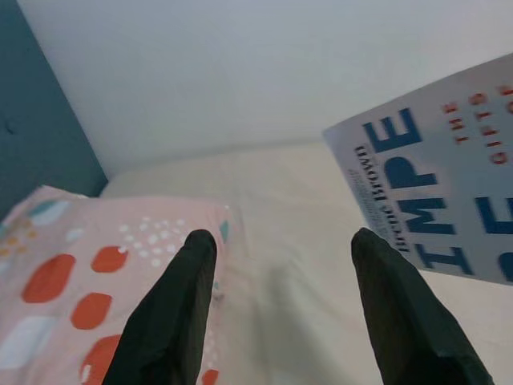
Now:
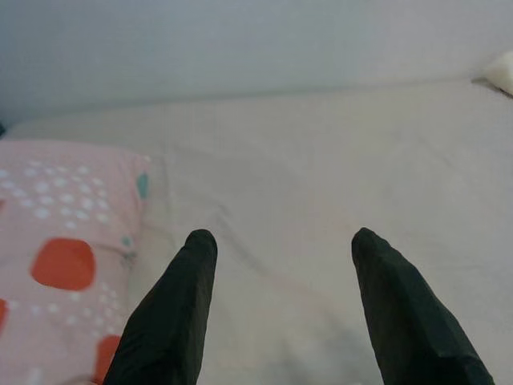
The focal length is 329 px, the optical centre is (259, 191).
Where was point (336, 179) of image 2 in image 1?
hidden
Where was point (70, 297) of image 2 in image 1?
hidden
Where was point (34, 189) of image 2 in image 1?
[147, 241]
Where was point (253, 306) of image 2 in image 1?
[329, 349]
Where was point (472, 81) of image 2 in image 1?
out of view
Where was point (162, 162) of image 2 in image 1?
[238, 208]
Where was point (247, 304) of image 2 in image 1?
[323, 346]
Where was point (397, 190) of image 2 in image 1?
hidden
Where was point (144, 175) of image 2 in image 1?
[225, 222]
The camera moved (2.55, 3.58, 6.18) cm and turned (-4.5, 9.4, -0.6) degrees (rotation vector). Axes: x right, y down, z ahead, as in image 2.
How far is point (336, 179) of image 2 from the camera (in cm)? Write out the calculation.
In image 1: hidden, so can't triangulate
Depth by eye ≈ 57.4 cm
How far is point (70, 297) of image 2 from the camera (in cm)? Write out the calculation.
In image 1: hidden, so can't triangulate
Depth by eye ≈ 30.9 cm
